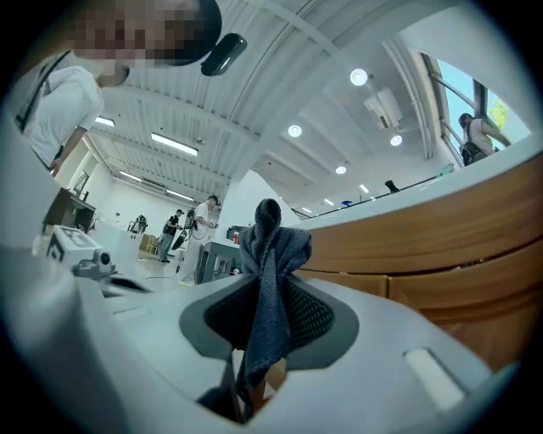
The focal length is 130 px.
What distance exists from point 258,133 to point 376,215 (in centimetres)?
268.4

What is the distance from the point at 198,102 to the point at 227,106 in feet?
1.90

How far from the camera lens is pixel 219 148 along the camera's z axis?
276.5 centimetres

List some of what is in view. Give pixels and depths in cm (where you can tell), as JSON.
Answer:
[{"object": "cloth", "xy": [269, 280], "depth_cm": 9.6}, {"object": "cabinet", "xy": [441, 247]}]

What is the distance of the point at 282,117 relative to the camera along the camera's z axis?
1.73m

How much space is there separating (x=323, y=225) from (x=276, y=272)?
0.474 ft

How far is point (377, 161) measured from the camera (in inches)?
198.33

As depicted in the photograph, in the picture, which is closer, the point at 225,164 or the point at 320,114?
the point at 225,164

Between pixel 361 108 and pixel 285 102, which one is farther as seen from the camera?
pixel 361 108

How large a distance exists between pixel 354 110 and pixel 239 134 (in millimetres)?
4788

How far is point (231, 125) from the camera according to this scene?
2.05 metres

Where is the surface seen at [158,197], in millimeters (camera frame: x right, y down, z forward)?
(-5084, -667, 4588)

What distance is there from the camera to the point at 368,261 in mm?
133

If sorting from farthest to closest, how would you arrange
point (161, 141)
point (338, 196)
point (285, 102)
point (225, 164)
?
point (338, 196) > point (225, 164) > point (161, 141) > point (285, 102)

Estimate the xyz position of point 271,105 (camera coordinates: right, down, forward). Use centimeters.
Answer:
(-0.5, -175.6, 173.4)

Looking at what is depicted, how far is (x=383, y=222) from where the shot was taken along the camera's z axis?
13.2 centimetres

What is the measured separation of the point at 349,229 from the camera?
0.17 metres

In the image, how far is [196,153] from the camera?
2.44 metres
